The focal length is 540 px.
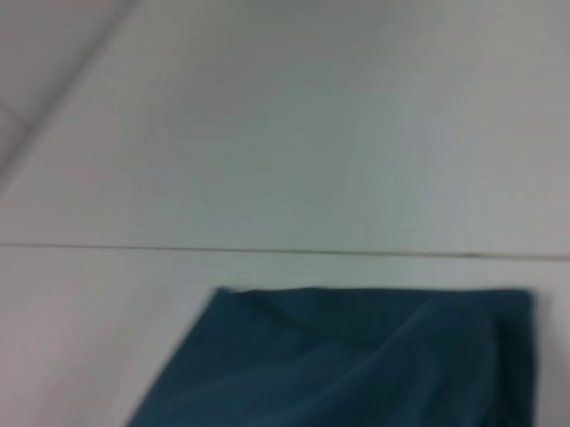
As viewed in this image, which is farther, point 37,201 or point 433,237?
point 37,201

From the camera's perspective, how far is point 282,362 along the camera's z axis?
38.4 cm

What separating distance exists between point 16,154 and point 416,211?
0.619m

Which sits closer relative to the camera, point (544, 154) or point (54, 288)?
point (544, 154)

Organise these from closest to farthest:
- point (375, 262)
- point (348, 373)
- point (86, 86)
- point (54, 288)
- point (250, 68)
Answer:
point (348, 373) → point (375, 262) → point (54, 288) → point (250, 68) → point (86, 86)

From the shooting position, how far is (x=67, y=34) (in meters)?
0.926

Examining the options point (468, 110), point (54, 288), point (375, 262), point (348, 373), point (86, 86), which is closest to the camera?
point (348, 373)

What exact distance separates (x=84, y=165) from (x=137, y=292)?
0.861 ft

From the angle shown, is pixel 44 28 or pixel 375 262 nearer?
pixel 375 262

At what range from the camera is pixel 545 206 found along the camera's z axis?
0.380 m

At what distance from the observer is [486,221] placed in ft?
1.285

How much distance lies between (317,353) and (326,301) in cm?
4.2

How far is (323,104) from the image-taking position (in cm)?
56.5

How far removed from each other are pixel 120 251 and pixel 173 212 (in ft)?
0.213

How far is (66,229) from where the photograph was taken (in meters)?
0.610

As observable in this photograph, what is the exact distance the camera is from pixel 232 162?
22.19 inches

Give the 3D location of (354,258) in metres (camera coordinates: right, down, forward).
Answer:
(0.050, 0.034, 0.418)

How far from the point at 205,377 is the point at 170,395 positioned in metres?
0.030

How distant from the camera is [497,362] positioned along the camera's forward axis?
0.320 m

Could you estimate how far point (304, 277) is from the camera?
0.426 metres

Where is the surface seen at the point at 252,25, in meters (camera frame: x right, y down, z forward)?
(-0.052, -0.263, 0.751)

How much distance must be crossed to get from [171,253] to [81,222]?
157 mm

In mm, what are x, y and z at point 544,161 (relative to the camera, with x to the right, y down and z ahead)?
(189, -40, 406)
